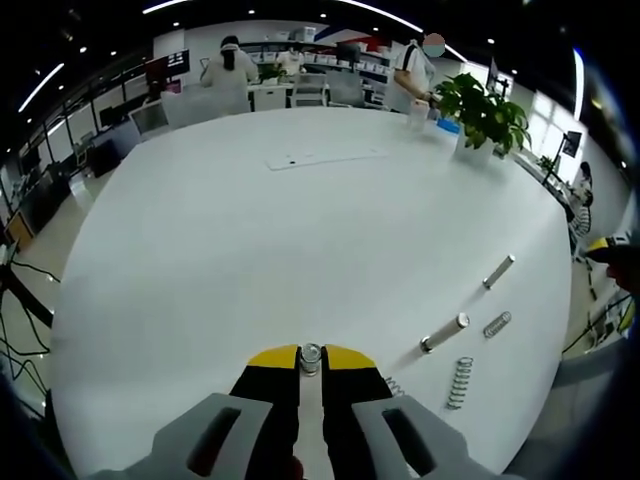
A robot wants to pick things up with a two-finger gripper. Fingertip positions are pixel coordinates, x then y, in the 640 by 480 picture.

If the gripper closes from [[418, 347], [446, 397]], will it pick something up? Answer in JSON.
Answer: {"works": false, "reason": "misses"}

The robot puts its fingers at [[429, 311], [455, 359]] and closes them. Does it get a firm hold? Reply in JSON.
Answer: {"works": true}

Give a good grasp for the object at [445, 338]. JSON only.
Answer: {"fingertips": [[433, 319], [451, 351]]}

